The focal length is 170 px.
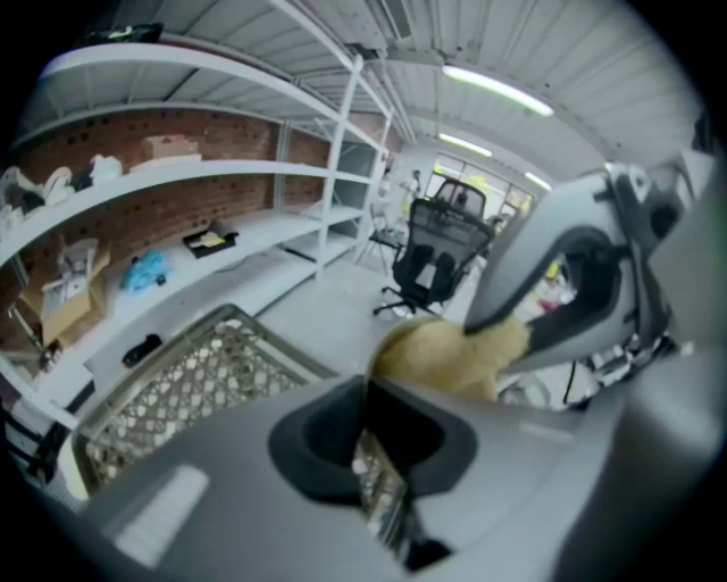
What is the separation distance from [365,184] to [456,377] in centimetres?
251.5

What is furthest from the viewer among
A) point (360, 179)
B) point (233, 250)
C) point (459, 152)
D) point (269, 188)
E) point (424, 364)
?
point (459, 152)

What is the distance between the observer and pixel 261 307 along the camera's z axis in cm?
108.6

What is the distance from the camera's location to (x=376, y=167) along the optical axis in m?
1.99

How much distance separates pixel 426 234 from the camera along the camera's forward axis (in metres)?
1.01

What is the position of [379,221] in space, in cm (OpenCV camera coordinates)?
(19.5, -91.7, 212.6)

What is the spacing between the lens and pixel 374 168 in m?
1.95

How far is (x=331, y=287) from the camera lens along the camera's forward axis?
169.9 centimetres

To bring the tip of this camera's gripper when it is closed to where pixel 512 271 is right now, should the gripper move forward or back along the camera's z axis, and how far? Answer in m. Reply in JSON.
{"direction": "back", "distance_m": 0.045}

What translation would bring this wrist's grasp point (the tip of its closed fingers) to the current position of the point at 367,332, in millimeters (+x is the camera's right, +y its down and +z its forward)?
(13, 278, 1247)

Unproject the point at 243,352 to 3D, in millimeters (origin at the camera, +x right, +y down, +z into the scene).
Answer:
(-293, 149, 351)

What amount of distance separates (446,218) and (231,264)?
171.2 centimetres

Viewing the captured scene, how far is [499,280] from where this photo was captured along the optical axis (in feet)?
0.22

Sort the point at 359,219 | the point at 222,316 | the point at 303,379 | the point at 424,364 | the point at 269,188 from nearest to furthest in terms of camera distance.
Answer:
the point at 424,364 < the point at 303,379 < the point at 222,316 < the point at 269,188 < the point at 359,219

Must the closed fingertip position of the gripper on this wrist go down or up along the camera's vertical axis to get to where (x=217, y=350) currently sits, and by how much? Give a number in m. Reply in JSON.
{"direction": "down", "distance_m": 0.091}

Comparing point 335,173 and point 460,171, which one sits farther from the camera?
point 460,171

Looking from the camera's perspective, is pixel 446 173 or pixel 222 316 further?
pixel 446 173

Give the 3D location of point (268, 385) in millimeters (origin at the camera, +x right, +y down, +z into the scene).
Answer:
(-206, 202, 311)

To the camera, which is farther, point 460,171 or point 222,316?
point 460,171

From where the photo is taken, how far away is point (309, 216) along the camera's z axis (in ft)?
4.88

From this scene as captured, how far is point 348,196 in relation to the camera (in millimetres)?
2228

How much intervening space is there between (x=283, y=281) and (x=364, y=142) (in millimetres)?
1886

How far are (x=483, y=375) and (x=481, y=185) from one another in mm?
6373

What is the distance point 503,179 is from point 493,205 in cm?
90.3

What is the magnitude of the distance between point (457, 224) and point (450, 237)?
0.312 ft

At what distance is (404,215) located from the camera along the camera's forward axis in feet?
15.14

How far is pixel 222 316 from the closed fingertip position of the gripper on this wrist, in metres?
0.50
